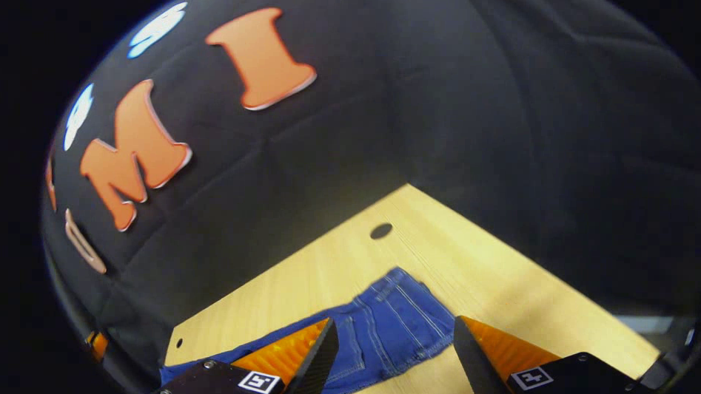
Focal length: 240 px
Operator: How far away does the spot at column 433, row 338 sit from the point where this was shot (cm)?
Robot: 24.5 cm.
Operator: How far away does the spot at column 396, row 68 sit from the point where this was shot (cm)?
Robot: 42.9 cm.
Operator: How far away does the spot at column 299, row 177 sit from the point where this was shot (cm)?
Robot: 51.9 cm.
Operator: How far away does the spot at column 469, row 145 sit from the point where this was shot (cm)?
Robot: 44.6 cm.
Operator: How far away does the spot at column 468, row 259 sit from the point where this was shot (cm)?
Robot: 33.7 cm.
Operator: How far away does the spot at column 366, row 188 sit from the point where this was shot (cm)?
Robot: 57.5 cm.
